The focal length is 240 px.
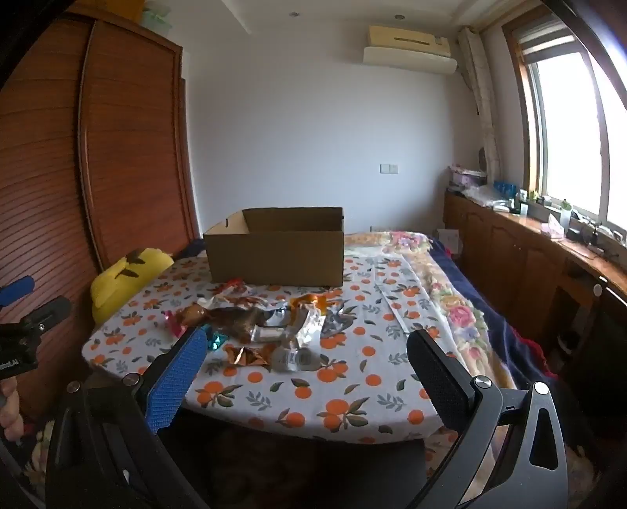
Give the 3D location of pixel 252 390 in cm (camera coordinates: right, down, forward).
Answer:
(-7.1, 16.9, 27.2)

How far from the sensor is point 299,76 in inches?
68.74

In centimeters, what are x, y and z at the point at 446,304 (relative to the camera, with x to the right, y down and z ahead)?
(53.8, 17.6, 81.5)

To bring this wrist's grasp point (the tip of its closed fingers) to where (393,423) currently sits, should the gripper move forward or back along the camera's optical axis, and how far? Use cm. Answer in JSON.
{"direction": "forward", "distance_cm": 8.7}

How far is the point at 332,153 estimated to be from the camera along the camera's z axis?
2.028 meters

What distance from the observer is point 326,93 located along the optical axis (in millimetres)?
1799

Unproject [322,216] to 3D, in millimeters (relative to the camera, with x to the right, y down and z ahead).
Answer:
(40, -120, 675)

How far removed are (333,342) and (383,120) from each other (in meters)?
2.131

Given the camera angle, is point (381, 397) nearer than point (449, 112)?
Yes

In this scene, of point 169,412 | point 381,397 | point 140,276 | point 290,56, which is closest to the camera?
point 169,412

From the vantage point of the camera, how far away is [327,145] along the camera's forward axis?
78.90 inches

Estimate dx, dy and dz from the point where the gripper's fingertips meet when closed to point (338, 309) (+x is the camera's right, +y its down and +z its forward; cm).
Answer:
(5.1, 5.2, 28.1)

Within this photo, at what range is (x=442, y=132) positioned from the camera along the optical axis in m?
1.804

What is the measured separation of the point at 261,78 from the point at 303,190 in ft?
3.933

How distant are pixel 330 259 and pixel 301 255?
6.0 centimetres

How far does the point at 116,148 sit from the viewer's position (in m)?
0.702

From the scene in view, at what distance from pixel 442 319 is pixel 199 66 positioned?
284.8 centimetres

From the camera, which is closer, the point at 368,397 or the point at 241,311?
the point at 368,397

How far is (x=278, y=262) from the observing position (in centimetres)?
49.8

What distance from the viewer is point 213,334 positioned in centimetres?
35.7

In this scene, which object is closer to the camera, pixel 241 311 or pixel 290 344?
pixel 290 344

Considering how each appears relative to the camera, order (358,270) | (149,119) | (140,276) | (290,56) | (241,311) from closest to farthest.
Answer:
(241,311) → (358,270) → (140,276) → (149,119) → (290,56)

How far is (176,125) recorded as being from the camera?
43.47 inches

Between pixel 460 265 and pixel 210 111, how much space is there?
2.759m

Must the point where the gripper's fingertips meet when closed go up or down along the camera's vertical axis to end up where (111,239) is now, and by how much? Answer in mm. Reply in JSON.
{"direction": "up", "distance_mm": 118}

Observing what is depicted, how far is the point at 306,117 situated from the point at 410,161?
1035 mm

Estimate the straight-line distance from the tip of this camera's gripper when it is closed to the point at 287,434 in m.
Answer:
0.198
